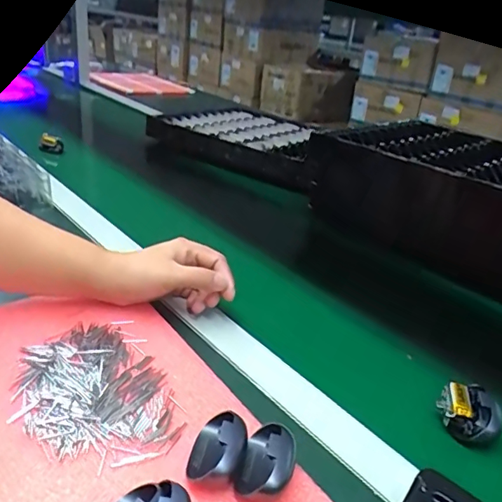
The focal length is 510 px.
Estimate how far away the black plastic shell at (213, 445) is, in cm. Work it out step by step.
Edge pixels: (228, 411), (205, 478)
Physical size ≈ 4.9 cm
Size in the image = √((228 − 205)² + (478 − 411)²) = 71 px
Depth = focal length × physical size / size in the image = 510 × 4.9 / 71 = 35.2 cm
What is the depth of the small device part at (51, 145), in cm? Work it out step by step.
Edge pixels: (40, 140), (63, 148)
Physical size ≈ 5.0 cm
Size in the image = √((63 − 40)² + (148 − 140)²) = 24 px
Depth = focal length × physical size / size in the image = 510 × 5.0 / 24 = 106.2 cm
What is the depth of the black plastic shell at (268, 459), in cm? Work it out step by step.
Edge pixels: (269, 423), (269, 494)
Physical size ≈ 4.8 cm
Size in the image = 494 − 423 = 71 px
Depth = focal length × physical size / size in the image = 510 × 4.8 / 71 = 34.5 cm
